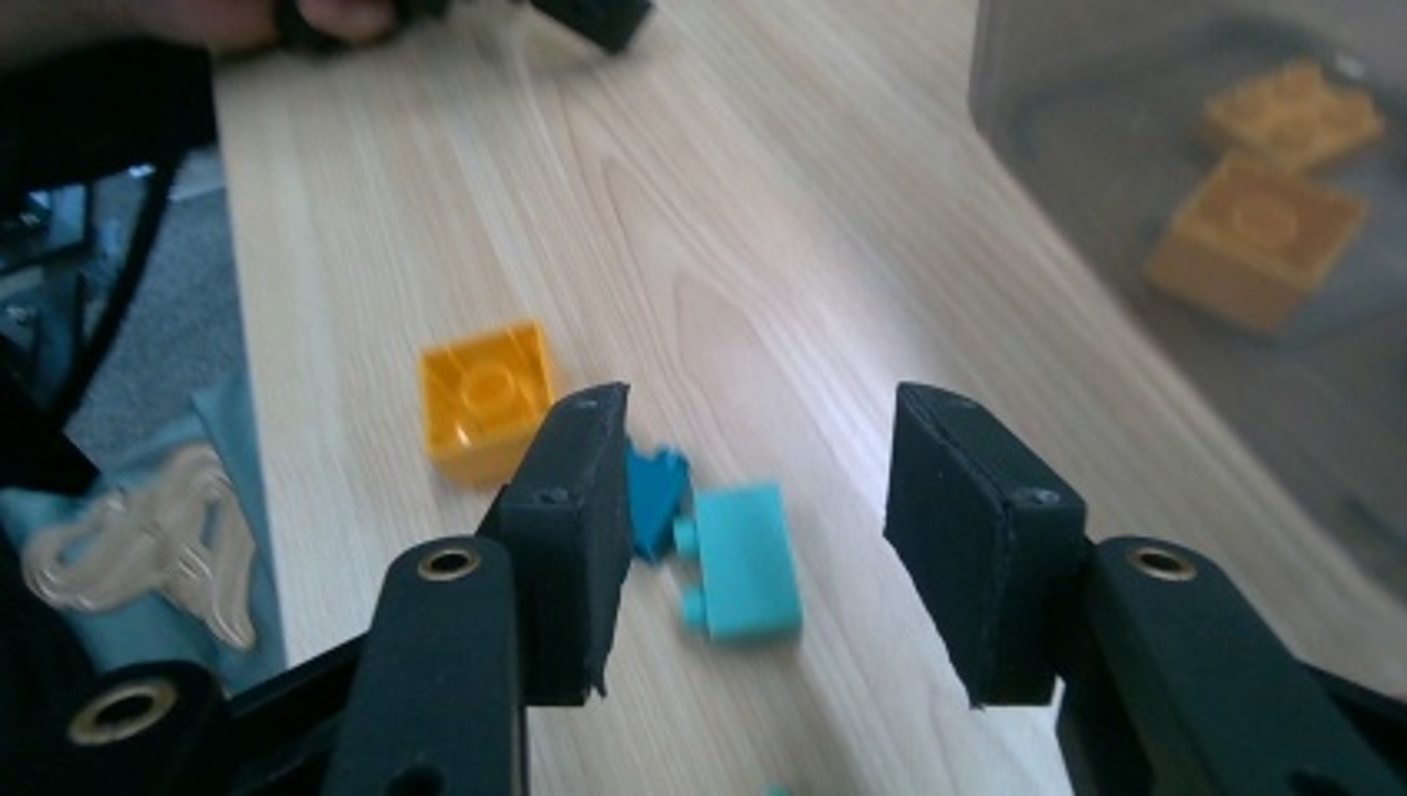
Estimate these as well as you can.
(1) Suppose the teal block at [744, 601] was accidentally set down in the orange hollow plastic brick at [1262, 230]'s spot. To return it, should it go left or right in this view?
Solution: left
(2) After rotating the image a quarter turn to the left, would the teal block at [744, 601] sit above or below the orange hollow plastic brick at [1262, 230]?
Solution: below
